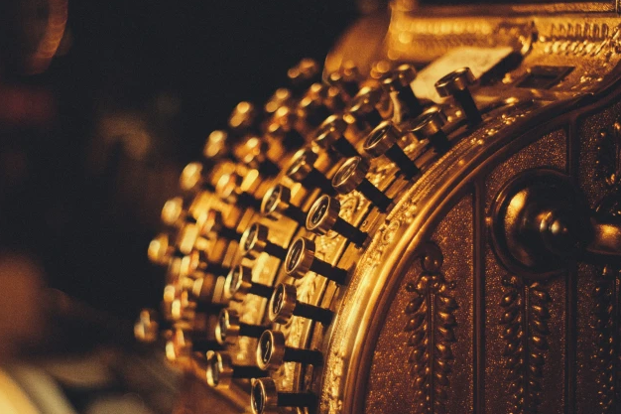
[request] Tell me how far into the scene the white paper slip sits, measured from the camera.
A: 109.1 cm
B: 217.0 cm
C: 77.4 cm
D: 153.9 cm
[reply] C: 77.4 cm
